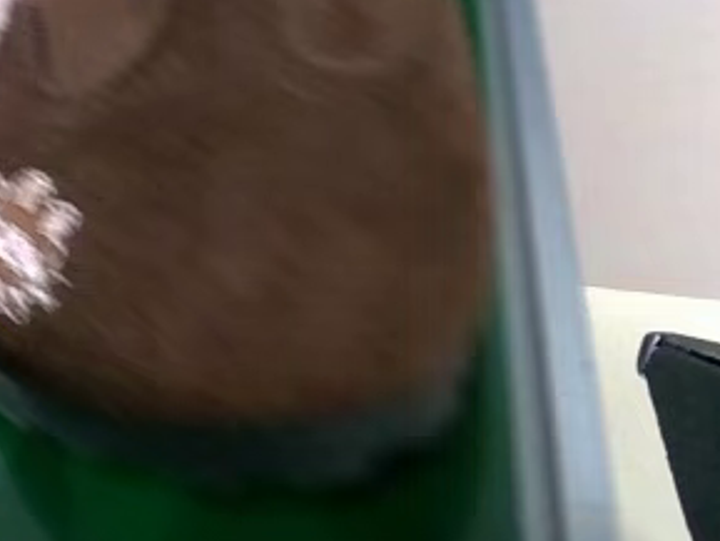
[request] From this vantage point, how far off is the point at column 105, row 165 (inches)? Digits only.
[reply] 4.2
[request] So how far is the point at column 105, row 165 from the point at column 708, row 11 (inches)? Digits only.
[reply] 8.6
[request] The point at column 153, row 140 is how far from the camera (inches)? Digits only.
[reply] 4.2
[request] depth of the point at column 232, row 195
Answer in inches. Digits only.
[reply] 4.0
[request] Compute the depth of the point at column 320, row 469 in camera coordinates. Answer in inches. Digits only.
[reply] 4.2
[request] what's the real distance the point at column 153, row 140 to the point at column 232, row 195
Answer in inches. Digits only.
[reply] 0.5
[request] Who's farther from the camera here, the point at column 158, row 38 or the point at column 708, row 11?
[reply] point at column 708, row 11
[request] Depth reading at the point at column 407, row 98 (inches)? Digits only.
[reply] 4.2
